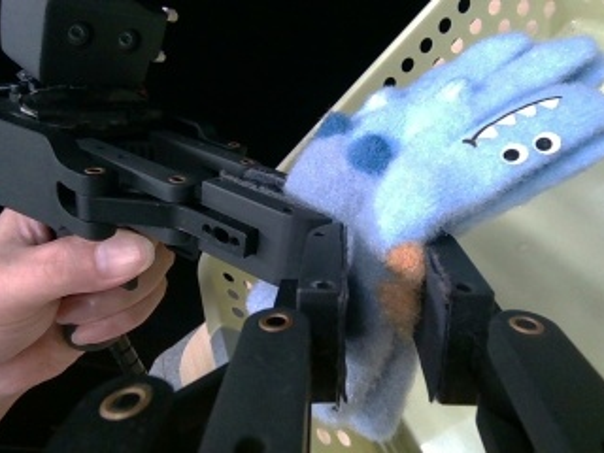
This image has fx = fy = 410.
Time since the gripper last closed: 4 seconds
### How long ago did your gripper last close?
My gripper last closed 4 seconds ago.

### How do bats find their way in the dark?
Many bats use echolocation, making calls and listening for the echoes.

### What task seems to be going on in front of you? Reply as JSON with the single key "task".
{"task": "handling a fuzzy item with two grippers over a basket"}

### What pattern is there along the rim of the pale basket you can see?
Rows of round holes

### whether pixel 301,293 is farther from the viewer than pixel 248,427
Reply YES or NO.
YES

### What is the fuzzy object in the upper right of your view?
A light-blue glove

